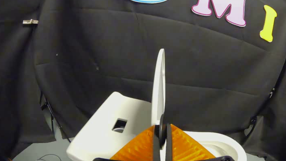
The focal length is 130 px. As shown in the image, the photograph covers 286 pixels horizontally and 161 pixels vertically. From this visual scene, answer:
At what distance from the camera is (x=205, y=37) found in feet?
2.089

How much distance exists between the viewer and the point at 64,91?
811mm

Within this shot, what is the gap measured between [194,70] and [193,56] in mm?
96

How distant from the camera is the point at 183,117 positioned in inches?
33.73

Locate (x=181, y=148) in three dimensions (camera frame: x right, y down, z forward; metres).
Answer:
(0.029, 0.065, 0.092)

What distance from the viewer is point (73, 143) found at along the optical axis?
0.253 meters

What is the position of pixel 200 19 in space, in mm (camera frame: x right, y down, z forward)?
(299, -375, 598)

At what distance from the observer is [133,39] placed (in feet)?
2.161

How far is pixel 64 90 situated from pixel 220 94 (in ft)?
3.501

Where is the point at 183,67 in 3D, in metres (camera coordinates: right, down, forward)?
(0.221, -0.082, 0.712)

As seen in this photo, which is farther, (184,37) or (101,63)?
(101,63)

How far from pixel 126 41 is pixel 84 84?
15.92 inches

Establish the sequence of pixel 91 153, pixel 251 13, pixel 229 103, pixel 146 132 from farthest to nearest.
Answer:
pixel 229 103, pixel 251 13, pixel 91 153, pixel 146 132

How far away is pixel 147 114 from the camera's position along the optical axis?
0.459m

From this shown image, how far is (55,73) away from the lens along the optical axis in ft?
2.486

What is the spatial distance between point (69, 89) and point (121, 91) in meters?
0.374

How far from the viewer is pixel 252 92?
75.7cm

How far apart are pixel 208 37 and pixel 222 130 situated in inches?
35.37

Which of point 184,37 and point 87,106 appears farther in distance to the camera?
point 87,106

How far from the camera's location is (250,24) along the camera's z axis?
1.836ft

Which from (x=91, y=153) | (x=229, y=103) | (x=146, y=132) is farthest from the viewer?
(x=229, y=103)

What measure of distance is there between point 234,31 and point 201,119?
73.0 centimetres
